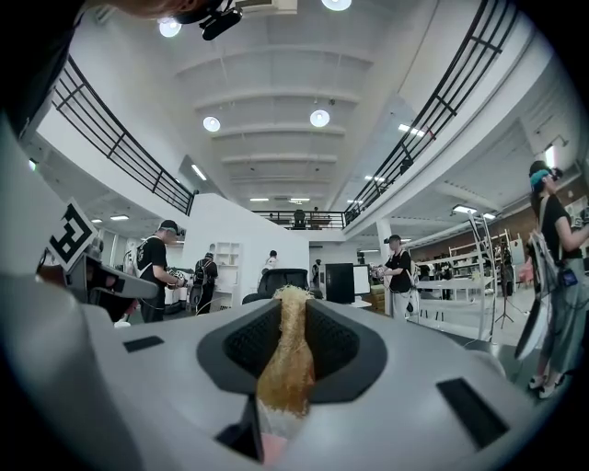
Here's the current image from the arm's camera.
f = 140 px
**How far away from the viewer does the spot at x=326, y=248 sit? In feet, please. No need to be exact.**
18

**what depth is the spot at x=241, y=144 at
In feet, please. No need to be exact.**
15

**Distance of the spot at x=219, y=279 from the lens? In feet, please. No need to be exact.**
11

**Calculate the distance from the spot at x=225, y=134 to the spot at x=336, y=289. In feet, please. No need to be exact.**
19

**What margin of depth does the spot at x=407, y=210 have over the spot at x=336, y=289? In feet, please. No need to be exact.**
5

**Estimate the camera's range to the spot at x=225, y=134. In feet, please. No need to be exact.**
13

